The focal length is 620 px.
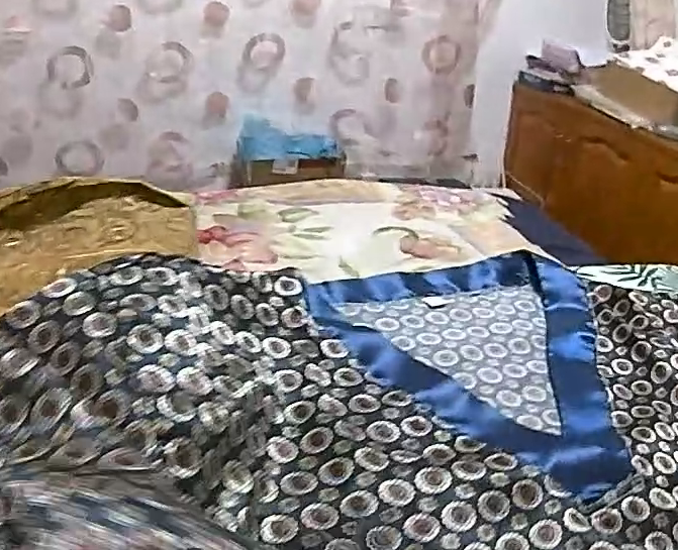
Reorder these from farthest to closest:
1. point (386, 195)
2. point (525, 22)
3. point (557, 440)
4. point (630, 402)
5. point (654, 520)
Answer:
point (525, 22)
point (386, 195)
point (630, 402)
point (557, 440)
point (654, 520)

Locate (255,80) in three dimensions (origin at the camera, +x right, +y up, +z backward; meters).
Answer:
(-0.267, 0.655, -2.000)

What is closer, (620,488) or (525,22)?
(620,488)

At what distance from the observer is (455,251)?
120.4 centimetres

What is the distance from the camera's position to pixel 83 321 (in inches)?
10.14

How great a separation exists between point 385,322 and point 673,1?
2161 millimetres

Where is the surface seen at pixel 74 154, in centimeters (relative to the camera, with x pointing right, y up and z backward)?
(-84.6, 42.6, -190.2)

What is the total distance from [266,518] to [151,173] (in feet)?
6.242

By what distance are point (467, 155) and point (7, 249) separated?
209.8 cm

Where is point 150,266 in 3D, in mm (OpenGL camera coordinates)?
(-95, 6, -310)

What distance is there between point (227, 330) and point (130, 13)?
1.800m

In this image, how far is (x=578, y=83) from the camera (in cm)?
199.5

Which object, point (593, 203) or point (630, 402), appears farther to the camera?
point (593, 203)

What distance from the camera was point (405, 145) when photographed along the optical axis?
2209 mm

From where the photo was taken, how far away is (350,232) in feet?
4.051

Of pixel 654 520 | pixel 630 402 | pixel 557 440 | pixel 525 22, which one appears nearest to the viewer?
pixel 654 520

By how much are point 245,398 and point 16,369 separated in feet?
0.350

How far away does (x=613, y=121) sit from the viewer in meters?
1.799

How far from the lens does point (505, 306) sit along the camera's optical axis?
459mm

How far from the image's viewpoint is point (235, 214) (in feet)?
4.217

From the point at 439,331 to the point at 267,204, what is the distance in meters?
0.986

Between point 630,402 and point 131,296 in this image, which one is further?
point 630,402

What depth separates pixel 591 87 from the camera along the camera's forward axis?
192.7 cm
